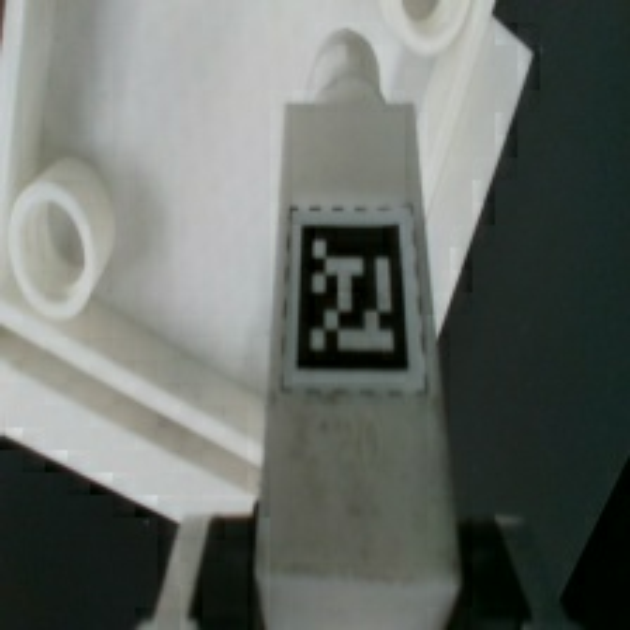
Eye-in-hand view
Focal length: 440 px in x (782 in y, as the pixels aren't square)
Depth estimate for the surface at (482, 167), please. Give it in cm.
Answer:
18.8 centimetres
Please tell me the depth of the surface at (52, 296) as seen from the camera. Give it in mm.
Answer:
188 millimetres
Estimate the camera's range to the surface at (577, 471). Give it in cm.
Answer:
26.7 centimetres
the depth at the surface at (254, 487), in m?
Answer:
0.217 metres
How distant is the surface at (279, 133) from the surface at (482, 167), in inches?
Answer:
3.5 inches
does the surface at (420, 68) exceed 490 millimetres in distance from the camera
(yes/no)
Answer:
no
